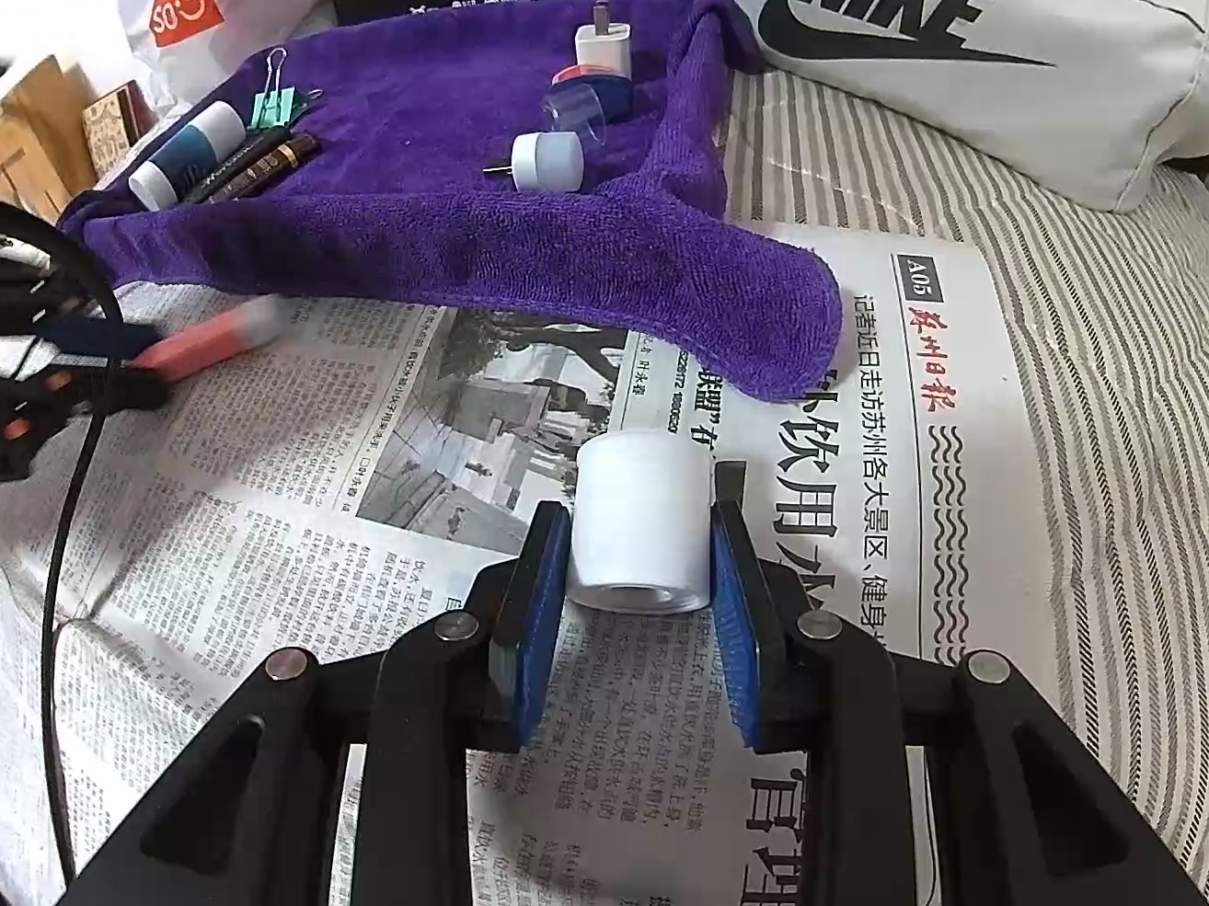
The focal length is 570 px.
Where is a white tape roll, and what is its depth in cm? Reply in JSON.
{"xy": [645, 522], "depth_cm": 10.2}
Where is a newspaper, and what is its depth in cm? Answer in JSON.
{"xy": [259, 559], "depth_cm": 12.2}
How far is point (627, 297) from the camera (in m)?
0.152
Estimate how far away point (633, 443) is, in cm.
11.0
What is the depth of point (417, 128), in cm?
24.3
